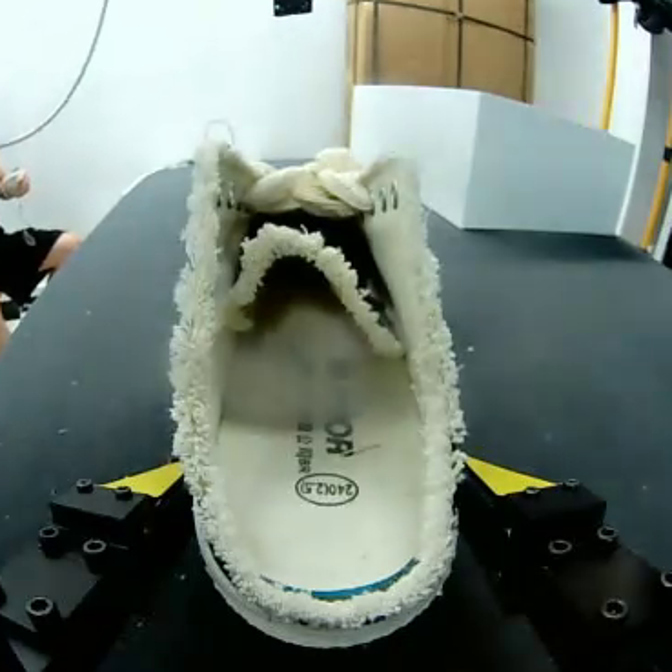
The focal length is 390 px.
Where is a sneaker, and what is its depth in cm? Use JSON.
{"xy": [319, 419], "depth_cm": 12.3}
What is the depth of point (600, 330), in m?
0.225
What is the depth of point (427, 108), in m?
0.377
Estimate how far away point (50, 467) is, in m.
0.120
